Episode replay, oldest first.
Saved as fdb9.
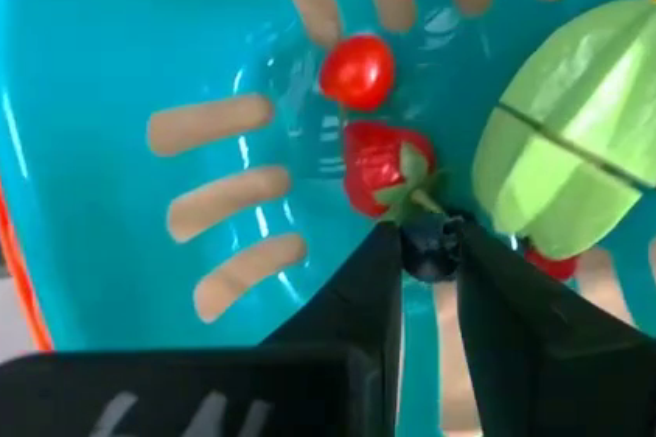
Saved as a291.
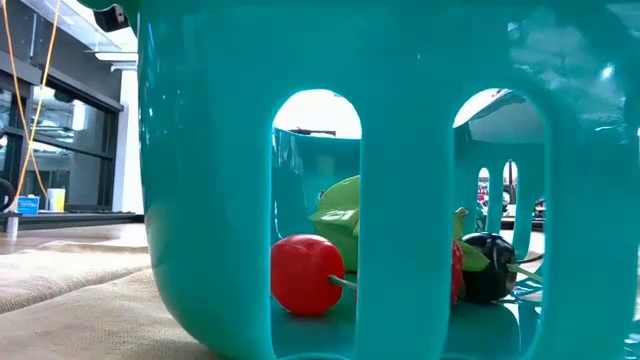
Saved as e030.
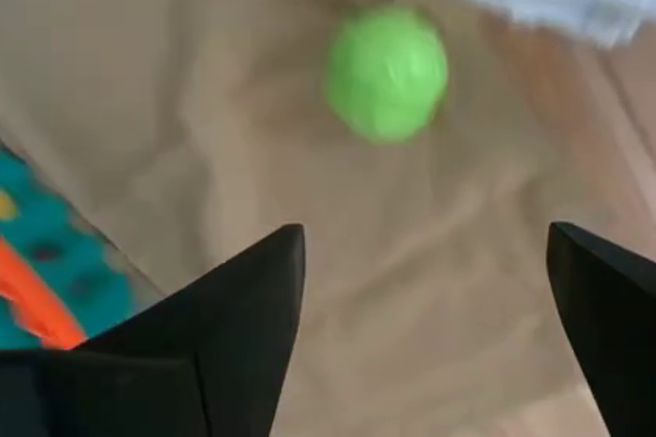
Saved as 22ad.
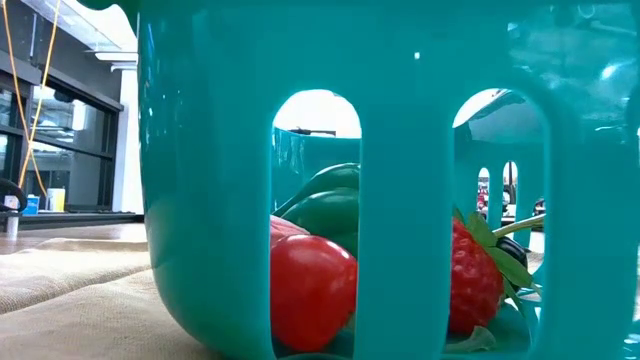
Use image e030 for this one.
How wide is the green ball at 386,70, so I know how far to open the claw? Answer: About 4.8 centimeters.
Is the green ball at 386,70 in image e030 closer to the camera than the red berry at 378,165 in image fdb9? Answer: No.
